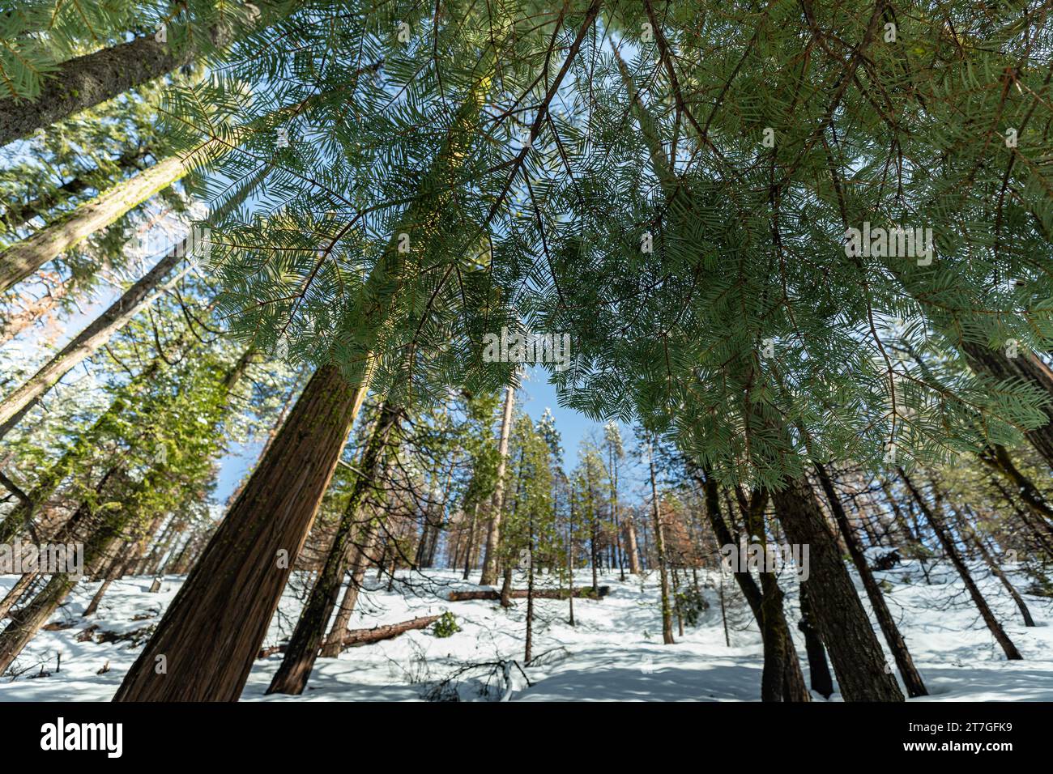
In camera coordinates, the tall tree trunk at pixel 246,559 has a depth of 2.62m.
